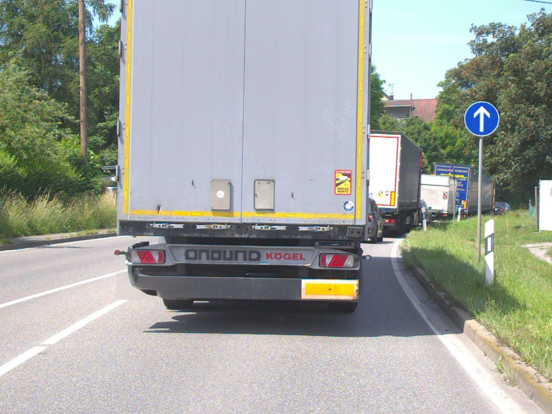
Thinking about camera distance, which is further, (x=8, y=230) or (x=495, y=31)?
(x=495, y=31)

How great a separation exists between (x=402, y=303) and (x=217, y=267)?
4124mm

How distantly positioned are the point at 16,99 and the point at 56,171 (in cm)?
260

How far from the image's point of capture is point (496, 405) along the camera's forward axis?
28.9 ft

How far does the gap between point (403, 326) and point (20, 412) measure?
6.51 metres

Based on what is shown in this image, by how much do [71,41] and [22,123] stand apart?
586 inches

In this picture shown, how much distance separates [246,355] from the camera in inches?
444

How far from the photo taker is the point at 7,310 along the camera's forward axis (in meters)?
15.0

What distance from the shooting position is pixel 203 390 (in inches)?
368

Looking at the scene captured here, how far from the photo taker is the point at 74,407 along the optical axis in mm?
8512

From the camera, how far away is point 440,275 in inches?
754

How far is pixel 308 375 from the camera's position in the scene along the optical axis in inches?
399

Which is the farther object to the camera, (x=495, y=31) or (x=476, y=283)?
(x=495, y=31)

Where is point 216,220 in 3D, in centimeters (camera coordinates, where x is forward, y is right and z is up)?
(1243, -60, -13)

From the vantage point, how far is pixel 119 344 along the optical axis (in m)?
12.0

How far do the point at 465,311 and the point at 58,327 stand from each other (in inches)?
182

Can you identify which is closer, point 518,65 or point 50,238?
point 50,238

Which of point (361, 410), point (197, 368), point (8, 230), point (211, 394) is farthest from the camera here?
point (8, 230)

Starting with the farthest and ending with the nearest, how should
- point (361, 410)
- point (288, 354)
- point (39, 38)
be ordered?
point (39, 38)
point (288, 354)
point (361, 410)

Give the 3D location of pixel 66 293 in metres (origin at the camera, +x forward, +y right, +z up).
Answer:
(17.40, -2.92, -1.20)

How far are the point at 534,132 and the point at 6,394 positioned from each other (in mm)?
39081

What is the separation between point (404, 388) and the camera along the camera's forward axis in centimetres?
946

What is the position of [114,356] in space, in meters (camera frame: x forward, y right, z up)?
(11.18, -1.45, -1.33)
